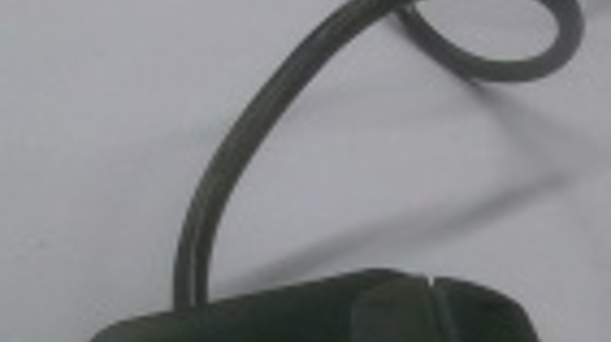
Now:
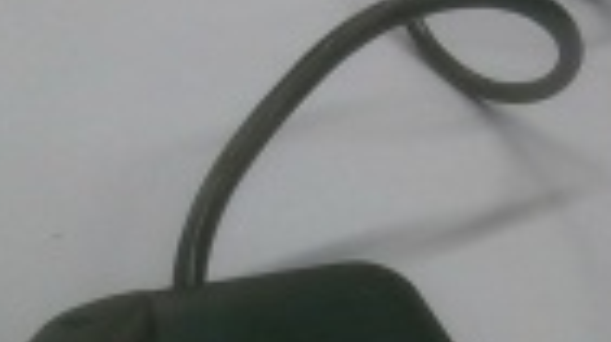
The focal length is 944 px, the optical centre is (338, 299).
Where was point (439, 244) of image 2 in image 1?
[442, 234]
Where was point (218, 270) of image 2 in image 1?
[219, 279]
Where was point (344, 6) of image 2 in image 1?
out of view
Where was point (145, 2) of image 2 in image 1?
out of view
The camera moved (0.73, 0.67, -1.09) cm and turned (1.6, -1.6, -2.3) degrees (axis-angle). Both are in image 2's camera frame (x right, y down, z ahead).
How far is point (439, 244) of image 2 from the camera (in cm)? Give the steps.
Same point in image 1: (442, 234)
Lens distortion: small
Without the rotation = (442, 234) rotated by (-1.6, 1.6, 2.3) degrees = (471, 265)
Shift in x = 471 - 439 = 32 px
Pixels from centre = 471 - 338 = 133 px
Depth = (focal length × move right - pixels from centre × move ahead) / shift = (944 × 0.73 - 133 × (-1.09)) / 32 = (689.12 - (-144.97)) / 32 = 834.09 / 32 = 26.1 cm
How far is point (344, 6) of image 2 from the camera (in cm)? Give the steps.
Same point in image 1: out of view, so can't triangulate
Depth by eye ≈ 36.2 cm
